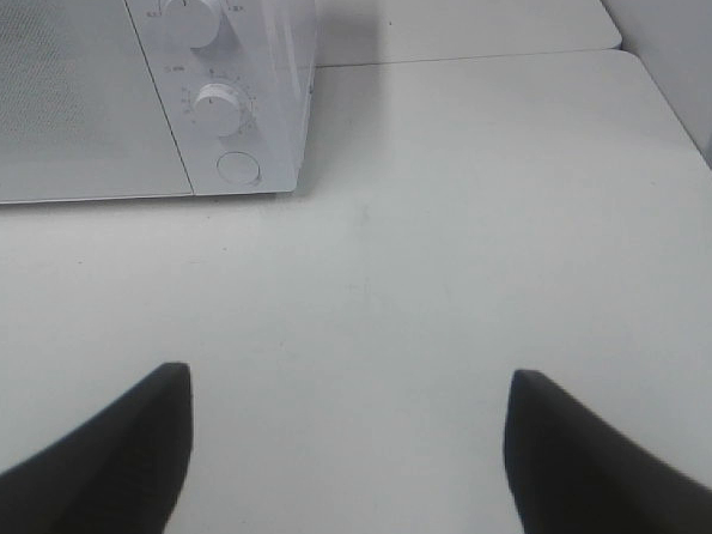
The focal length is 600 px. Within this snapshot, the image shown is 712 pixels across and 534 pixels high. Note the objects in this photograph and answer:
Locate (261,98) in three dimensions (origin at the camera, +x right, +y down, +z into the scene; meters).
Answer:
(-0.072, -0.128, 0.453)

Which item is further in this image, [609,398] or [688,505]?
[609,398]

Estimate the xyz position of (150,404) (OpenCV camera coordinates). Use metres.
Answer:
(-0.033, 0.022, 0.096)

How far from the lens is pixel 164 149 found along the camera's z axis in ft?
1.60

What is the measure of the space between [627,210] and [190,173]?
367 mm

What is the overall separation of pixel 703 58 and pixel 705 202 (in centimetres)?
14.2

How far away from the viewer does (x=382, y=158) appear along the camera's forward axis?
56.9 cm

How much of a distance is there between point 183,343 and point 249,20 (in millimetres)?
233

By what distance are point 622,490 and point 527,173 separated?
0.49 metres

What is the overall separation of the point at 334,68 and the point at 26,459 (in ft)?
1.62

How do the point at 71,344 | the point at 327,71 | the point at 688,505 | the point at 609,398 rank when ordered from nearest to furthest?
the point at 688,505
the point at 609,398
the point at 71,344
the point at 327,71

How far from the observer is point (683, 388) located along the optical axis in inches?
15.35

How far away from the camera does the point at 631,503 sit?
78 millimetres

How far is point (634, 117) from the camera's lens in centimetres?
58.3

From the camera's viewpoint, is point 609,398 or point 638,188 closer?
point 609,398

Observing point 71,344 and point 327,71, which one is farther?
point 327,71

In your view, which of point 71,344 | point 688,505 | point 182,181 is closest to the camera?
point 688,505

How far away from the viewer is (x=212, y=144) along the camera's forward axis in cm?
48.5

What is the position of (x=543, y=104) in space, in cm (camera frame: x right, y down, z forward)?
(19.1, -16.5, 60.8)

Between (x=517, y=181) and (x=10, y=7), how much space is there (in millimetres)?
411

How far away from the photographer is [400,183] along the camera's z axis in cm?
54.2

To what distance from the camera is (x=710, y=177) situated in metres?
0.52

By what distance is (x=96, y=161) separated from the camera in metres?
0.50
